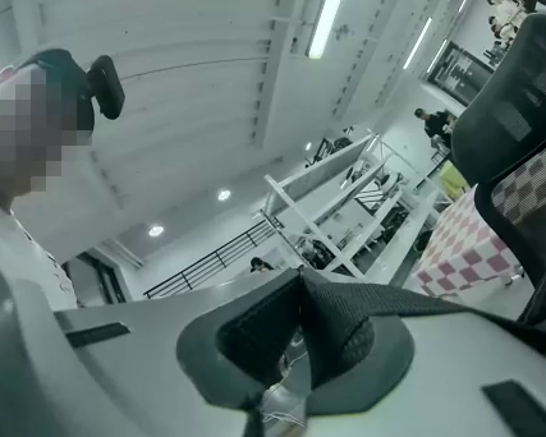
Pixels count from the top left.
1. Depth of point [386, 63] from the viewer? I need it in feet.
9.4
2. If I'm looking through this camera, how far away is point [466, 168]? I need it in feet.
0.9
3. Less than 20ft between the lens and point [239, 147]? True or false?
True.
4. how far is point [386, 63] from point [273, 214] in real life
I need it in feet.
13.5
